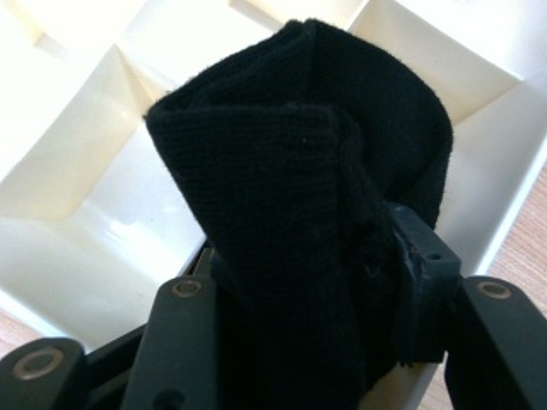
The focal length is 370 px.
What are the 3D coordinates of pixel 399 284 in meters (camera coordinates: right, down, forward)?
(0.025, 0.016, 0.073)

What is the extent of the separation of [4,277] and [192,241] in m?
0.077

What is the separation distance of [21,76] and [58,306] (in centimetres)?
12.6

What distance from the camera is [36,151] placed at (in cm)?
10.9

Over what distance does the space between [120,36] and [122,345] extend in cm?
9.2

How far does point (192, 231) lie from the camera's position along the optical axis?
0.153 meters

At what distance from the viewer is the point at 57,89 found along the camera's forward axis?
0.518 feet

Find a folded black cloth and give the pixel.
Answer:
(299, 171)

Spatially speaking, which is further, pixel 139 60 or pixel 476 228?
pixel 139 60

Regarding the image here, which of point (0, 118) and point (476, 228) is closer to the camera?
point (476, 228)

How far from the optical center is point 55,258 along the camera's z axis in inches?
4.43

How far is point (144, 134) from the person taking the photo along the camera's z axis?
0.516 feet

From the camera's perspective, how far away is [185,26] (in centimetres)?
14.4

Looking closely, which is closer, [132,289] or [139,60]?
[139,60]

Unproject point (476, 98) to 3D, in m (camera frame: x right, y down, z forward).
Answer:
(0.075, -0.039, 0.134)

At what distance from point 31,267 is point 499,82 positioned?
0.493 ft

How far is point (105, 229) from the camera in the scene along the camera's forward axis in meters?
0.152

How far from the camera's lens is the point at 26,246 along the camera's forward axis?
4.15 inches
